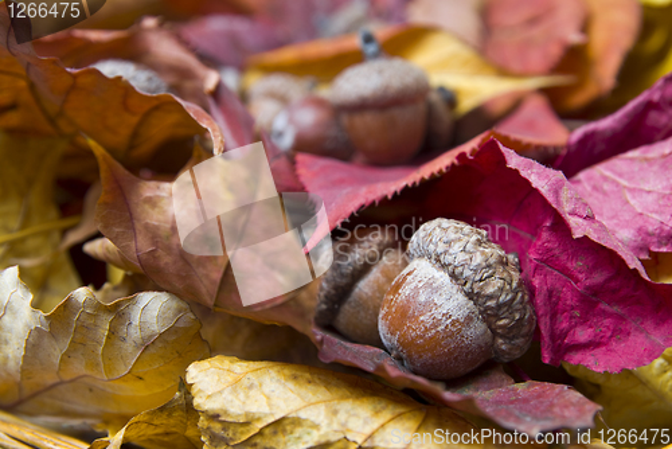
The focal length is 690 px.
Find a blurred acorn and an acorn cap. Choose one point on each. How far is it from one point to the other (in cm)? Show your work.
Blurred acorn: at (382, 105), depth ≈ 11.0 cm
Acorn cap: at (481, 280), depth ≈ 8.0 cm
Difference across the image ≈ 2.7 cm
Depth difference = 11.0 - 8.0 = 3.0 cm
Straight-line distance = √(difference across the image² + depth difference²) = √(2.7² + 3.0²) = 4.0 cm
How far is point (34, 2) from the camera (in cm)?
11.5
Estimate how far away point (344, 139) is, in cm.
12.0
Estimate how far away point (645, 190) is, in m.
0.09
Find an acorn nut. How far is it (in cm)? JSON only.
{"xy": [456, 303], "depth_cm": 8.1}
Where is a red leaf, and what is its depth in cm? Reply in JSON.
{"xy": [483, 399], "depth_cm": 7.7}
